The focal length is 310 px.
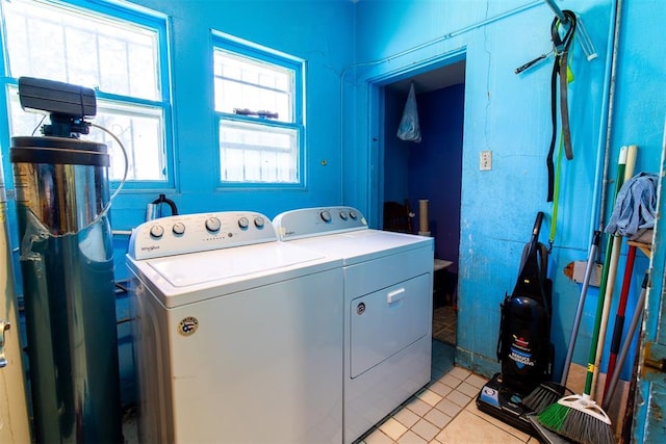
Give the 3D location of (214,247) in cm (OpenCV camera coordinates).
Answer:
(-55, 12, 145)

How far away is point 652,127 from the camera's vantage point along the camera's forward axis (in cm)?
134

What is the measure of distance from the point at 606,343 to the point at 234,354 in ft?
5.61

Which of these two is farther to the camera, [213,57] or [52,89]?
[213,57]

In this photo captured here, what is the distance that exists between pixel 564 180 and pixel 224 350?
5.85ft

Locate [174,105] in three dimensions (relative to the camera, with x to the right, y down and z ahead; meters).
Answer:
(-0.86, -0.64, 1.69)

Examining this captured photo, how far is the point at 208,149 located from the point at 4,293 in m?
1.13

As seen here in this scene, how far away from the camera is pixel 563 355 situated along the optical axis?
1.66 m

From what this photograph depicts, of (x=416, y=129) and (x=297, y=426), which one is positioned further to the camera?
(x=416, y=129)

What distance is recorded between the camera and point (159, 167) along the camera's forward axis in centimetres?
174

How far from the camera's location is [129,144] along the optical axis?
64.9 inches

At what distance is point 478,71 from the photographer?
1890 millimetres

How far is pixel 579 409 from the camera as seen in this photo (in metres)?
1.36

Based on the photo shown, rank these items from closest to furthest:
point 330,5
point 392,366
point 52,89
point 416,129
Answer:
1. point 52,89
2. point 392,366
3. point 330,5
4. point 416,129

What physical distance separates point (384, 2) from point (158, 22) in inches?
62.7

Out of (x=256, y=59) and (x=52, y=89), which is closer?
(x=52, y=89)

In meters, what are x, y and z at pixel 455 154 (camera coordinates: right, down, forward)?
(1.25, -0.69, 3.17)

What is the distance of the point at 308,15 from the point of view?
2215 mm

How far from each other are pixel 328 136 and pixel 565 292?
1.83m

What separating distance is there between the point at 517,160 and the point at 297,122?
1.47 meters

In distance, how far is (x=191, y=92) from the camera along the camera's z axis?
174 centimetres

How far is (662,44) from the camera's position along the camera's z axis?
1.30 m

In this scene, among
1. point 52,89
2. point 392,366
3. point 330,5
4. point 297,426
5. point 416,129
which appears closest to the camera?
point 52,89
